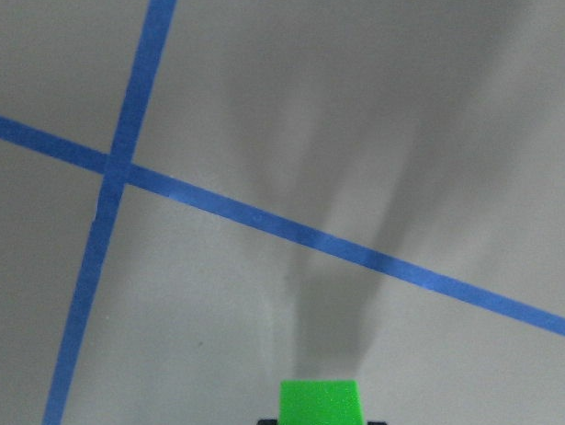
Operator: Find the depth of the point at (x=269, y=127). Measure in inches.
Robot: 7.4 inches
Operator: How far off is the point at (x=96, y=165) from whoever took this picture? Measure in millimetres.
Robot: 194 millimetres
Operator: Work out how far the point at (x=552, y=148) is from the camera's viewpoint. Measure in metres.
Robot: 0.194 metres
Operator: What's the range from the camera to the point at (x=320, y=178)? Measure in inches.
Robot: 7.8 inches
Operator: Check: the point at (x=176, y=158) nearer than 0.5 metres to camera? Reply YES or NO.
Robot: YES
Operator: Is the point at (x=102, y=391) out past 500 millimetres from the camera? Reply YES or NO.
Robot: NO
